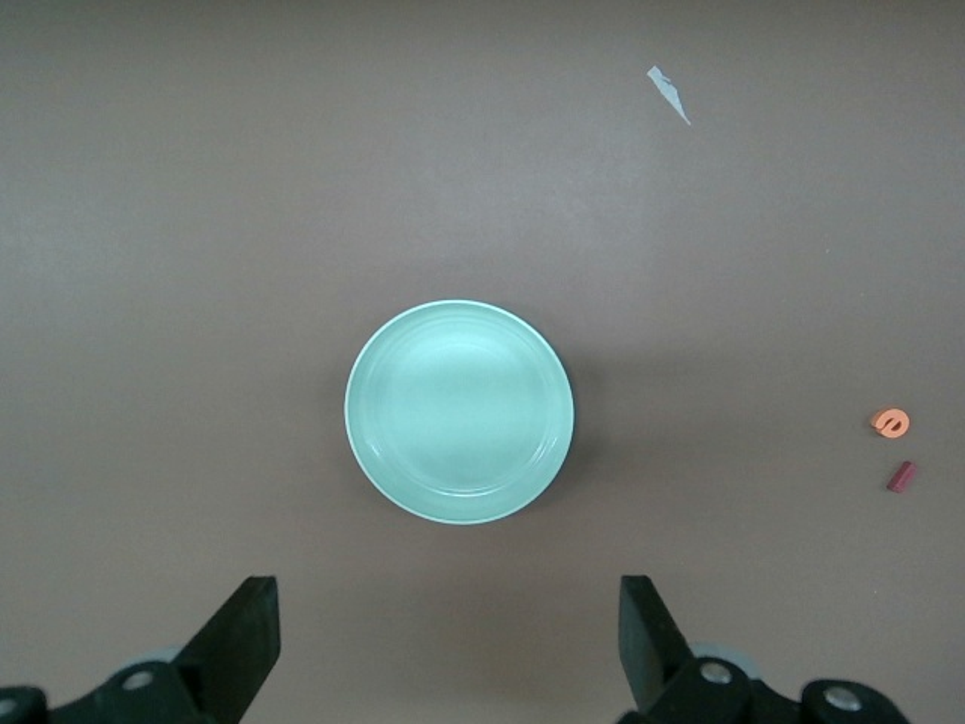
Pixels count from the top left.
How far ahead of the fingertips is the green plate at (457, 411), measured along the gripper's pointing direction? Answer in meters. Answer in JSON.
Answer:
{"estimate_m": 0.358}
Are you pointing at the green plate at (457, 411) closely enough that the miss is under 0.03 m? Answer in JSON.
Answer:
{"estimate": true}
